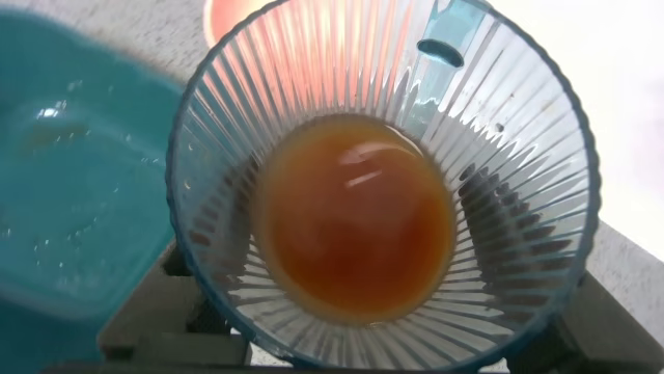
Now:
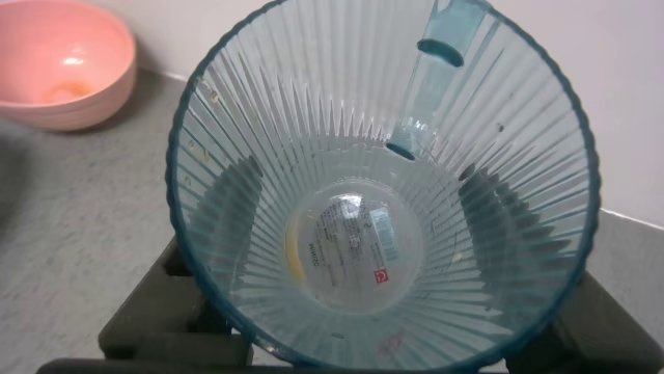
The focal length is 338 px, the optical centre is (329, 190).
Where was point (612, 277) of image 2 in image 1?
out of view
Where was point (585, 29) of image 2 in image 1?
out of view
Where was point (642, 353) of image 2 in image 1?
on the gripper
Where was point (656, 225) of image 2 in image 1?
out of view
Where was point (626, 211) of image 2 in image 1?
out of view
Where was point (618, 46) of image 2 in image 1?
out of view
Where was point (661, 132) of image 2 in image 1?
out of view
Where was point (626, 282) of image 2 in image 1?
out of view
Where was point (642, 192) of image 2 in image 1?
out of view
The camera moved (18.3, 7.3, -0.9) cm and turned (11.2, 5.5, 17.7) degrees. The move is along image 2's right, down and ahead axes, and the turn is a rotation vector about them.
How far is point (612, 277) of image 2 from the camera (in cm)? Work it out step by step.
In image 1: out of view, so can't triangulate
Depth by eye: about 43.5 cm
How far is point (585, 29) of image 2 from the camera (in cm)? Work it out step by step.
In image 1: out of view, so can't triangulate
Depth by eye: about 29.8 cm
